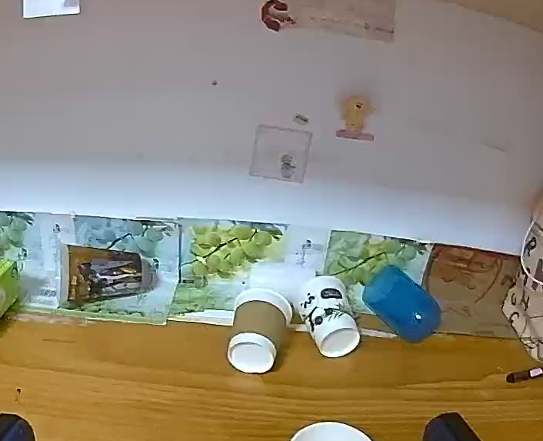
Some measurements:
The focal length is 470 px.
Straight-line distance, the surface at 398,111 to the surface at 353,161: 90 mm.
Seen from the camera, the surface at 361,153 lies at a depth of 615 mm.
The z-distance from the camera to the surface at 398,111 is 593 mm.
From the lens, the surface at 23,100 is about 562 mm away.
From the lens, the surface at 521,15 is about 458 mm away.
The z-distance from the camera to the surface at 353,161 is 618 mm.
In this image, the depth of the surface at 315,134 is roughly 603 mm.
